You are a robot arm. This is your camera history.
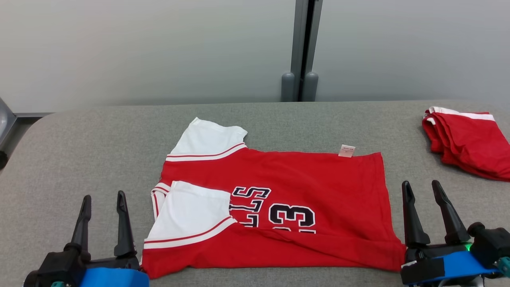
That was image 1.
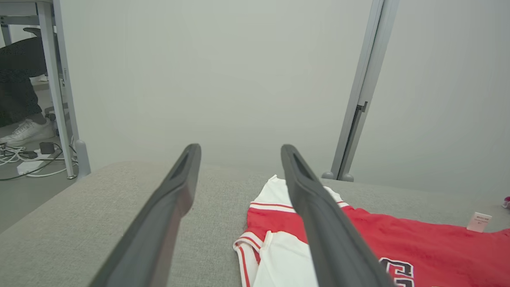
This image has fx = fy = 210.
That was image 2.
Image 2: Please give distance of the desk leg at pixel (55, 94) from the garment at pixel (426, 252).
About 131.3 centimeters.

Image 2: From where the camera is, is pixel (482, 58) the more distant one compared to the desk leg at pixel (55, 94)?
No.

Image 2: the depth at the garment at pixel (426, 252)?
About 28.4 centimeters.

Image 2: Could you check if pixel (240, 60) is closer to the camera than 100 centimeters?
Yes.

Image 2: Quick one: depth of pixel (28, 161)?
About 110.5 centimeters.

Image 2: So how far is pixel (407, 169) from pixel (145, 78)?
About 98.1 centimeters.

